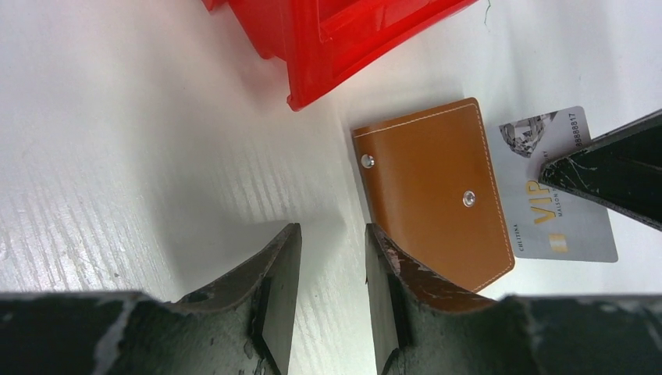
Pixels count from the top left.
<question>Pulling a string tight with the wallet as the anchor and the silvery credit card seen at (559, 226) as the far end, which way does it stretch in the image, left or right?</question>
<answer>Right</answer>
<question>In this photo, which way should my eyes move to go from the silvery credit card seen at (559, 226) to the wallet, right or left?</question>
<answer>Left</answer>
